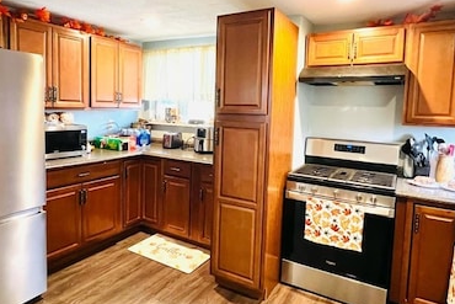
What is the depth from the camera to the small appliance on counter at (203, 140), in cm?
357.2
